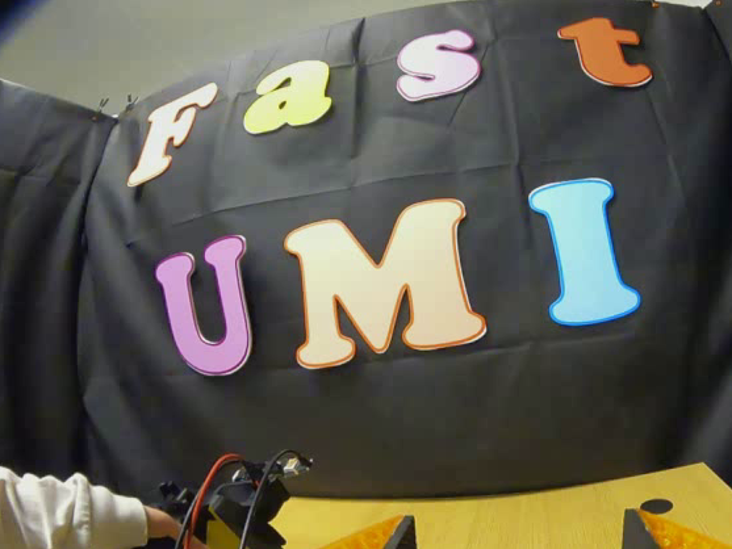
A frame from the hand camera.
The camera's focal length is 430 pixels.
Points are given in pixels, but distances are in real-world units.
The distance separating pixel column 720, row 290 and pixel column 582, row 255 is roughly 0.307 m.
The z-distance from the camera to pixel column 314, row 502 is 0.819 m.
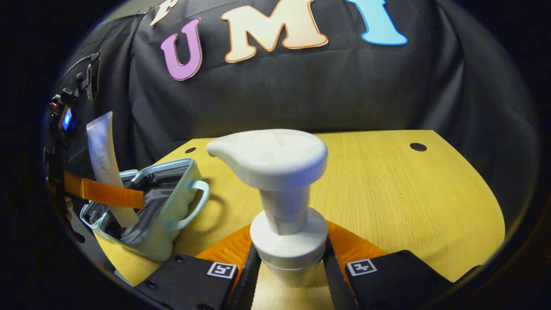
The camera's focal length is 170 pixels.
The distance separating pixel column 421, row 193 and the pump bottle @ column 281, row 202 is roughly 0.328 m.
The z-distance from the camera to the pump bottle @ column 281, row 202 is 0.070 m.
